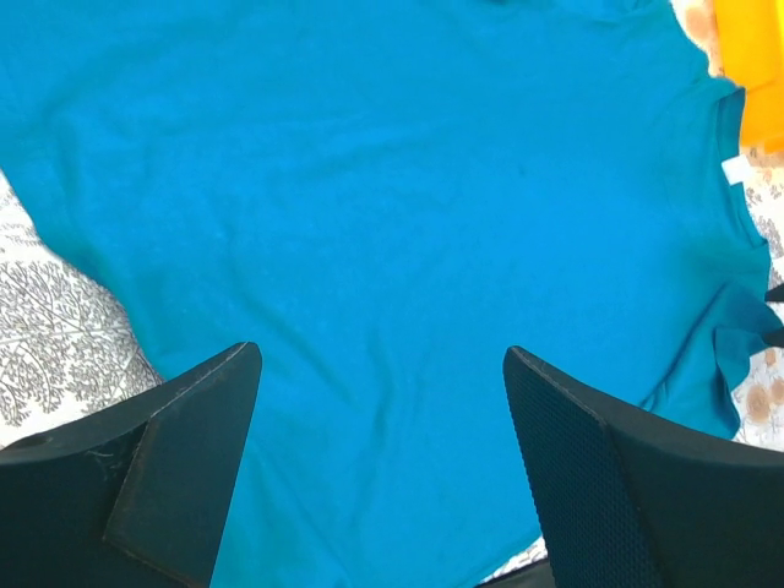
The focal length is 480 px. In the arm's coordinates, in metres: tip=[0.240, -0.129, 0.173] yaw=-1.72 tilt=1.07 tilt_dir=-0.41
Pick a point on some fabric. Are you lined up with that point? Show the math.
Fabric: at (333, 184)
Spot straight below the gripper: (267, 359)
Error right in the image ≈ 0.037 m
Error up in the image ≈ 0.115 m
Image right, in the arm's axes = (cos(yaw), sin(yaw)) = (cos(-1.72), sin(-1.72)) = (-0.149, -0.989)
Image up, in the arm's axes = (-sin(yaw), cos(yaw)) = (0.989, -0.149)
Move = error right × image right + error up × image up = 0.037 × (-0.149, -0.989) + 0.115 × (0.989, -0.149) = (0.108, -0.054) m
Target = tip + move = (0.240, -0.129) + (0.108, -0.054) = (0.348, -0.183) m
Length of the move = √(0.108² + (-0.054)²) = 0.121 m
Lined up (within 0.02 m)? 0.121 ≥ 0.02, so no
